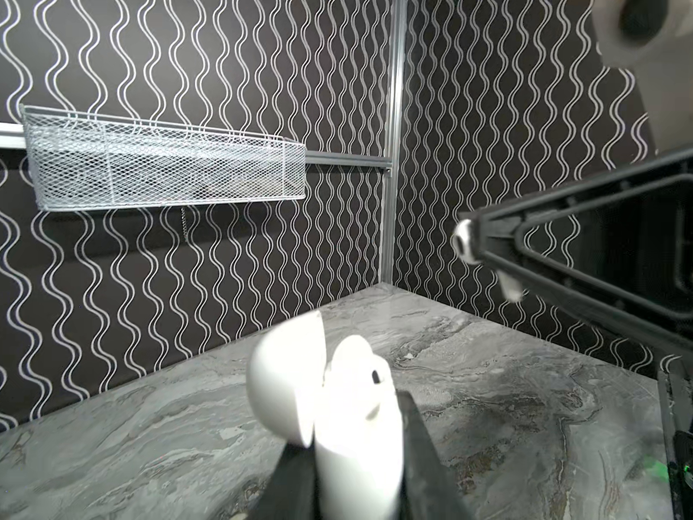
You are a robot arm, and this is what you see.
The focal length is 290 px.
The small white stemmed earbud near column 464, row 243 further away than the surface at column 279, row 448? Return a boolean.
False
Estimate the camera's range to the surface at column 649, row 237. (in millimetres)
Depth: 94 mm.
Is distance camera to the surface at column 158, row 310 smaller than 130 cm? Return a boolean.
True
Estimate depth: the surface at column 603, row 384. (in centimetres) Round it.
The surface at column 603, row 384 sits about 55 cm away.
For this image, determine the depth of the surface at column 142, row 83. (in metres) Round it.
I'd estimate 0.51 m.
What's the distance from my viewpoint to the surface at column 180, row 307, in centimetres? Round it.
About 63 cm from the camera.
